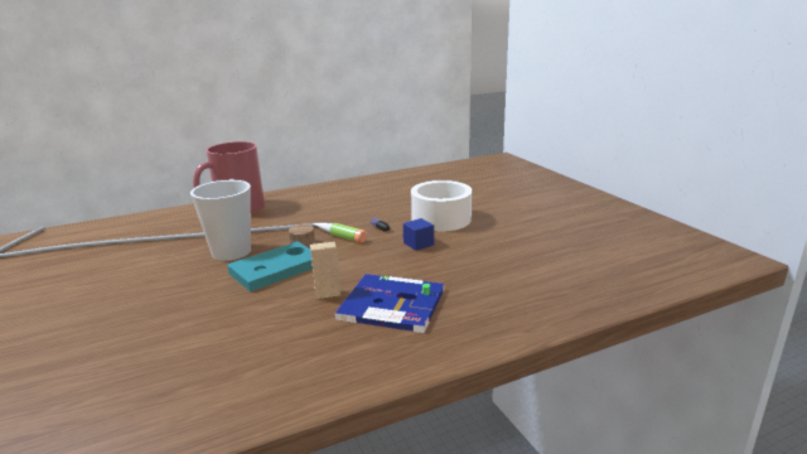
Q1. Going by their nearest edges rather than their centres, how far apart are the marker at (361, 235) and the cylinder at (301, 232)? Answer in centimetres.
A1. 2.4

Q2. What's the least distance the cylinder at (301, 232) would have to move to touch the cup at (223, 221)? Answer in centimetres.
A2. 5.1

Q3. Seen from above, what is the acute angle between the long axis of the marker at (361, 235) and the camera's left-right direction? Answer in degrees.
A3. 35

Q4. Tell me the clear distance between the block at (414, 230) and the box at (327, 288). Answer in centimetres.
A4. 13.8

